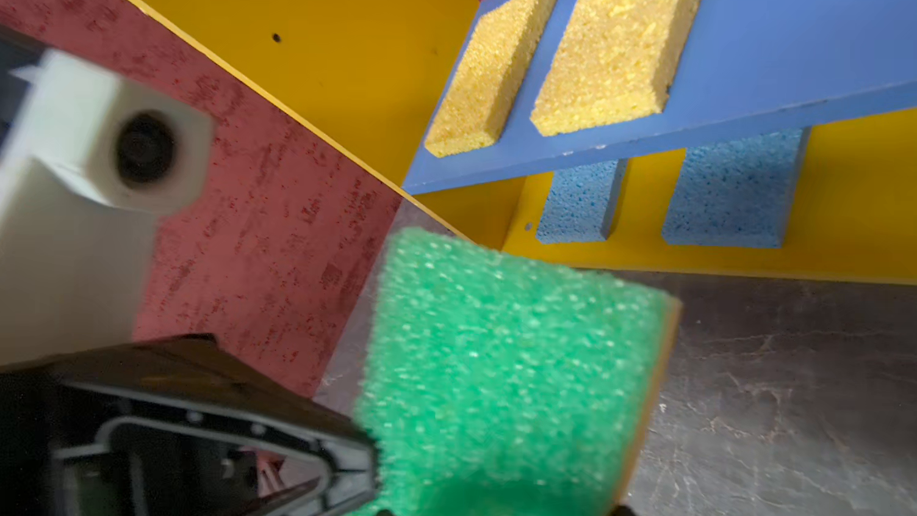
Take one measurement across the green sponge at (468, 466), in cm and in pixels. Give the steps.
Actual size ≈ 5.9 cm
Opposite edges: (378, 445), (613, 501)
Size in pixels = √((613 − 378)² + (501 − 445)²) = 242 px
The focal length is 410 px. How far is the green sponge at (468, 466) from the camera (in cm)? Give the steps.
Distance from the camera = focal length × actual size ÷ size in pixels = 410 × 5.9 ÷ 242 = 10.0 cm
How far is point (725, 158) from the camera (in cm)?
28.9
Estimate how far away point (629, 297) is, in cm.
8.8
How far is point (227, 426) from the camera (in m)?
0.106
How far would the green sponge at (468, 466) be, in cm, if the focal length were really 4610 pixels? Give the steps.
Distance from the camera = focal length × actual size ÷ size in pixels = 4610 × 5.9 ÷ 242 = 112.4 cm
